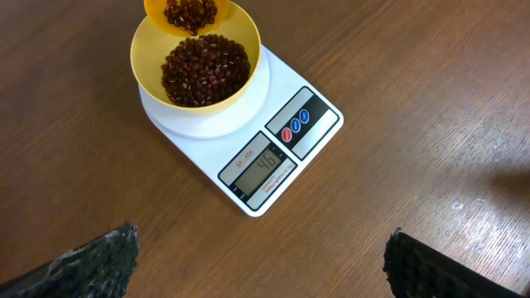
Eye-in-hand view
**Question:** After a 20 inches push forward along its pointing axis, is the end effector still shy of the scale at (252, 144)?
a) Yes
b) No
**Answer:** b) No

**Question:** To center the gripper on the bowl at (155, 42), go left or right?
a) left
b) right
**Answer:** a) left

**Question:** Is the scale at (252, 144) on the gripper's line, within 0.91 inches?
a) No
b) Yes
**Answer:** a) No

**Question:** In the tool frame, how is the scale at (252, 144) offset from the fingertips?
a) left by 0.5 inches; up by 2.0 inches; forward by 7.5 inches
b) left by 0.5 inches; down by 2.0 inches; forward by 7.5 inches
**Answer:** b) left by 0.5 inches; down by 2.0 inches; forward by 7.5 inches

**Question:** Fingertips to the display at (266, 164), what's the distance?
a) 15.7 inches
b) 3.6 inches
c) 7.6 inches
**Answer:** c) 7.6 inches

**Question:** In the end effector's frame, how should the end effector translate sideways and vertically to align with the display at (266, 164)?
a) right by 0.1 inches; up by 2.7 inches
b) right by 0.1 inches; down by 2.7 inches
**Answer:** b) right by 0.1 inches; down by 2.7 inches

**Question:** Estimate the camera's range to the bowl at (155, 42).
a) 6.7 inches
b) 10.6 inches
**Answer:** b) 10.6 inches

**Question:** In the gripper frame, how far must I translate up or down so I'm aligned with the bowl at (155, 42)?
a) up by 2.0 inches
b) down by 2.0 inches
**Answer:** a) up by 2.0 inches

